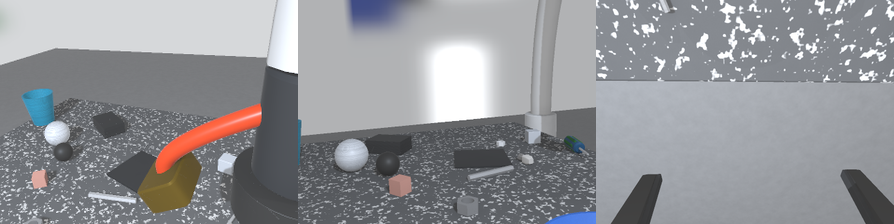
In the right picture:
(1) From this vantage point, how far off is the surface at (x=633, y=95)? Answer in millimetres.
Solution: 1123 mm
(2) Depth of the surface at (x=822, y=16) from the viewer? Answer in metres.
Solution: 0.16 m
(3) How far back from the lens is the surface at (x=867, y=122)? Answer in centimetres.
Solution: 133 cm
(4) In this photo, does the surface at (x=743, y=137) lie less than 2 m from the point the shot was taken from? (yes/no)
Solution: yes
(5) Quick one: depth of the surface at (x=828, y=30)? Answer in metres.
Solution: 0.17 m
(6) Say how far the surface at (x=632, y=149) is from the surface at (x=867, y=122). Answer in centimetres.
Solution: 135 cm
